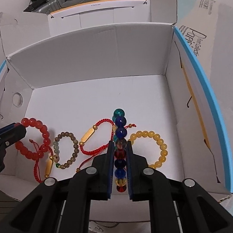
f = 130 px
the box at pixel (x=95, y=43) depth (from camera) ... 0.198m
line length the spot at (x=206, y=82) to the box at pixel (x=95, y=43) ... 0.178m
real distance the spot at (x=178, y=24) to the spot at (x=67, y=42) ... 0.413m
